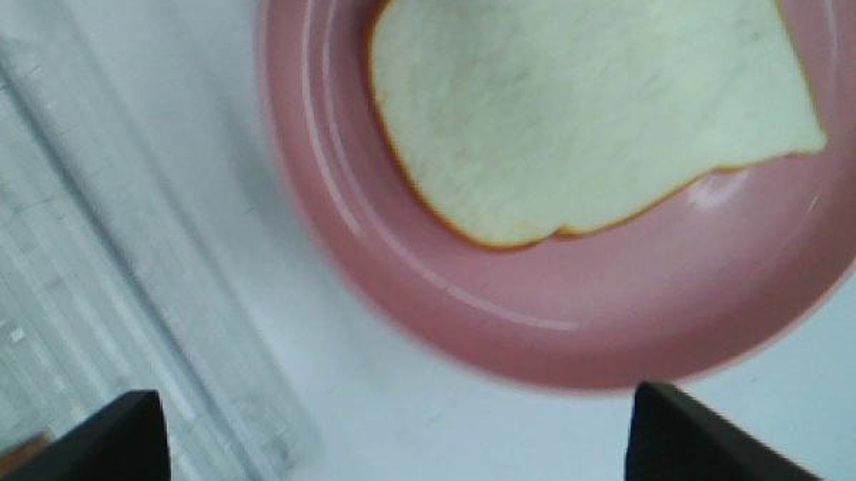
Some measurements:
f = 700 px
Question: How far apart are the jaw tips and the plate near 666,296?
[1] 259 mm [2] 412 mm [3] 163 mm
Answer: 3

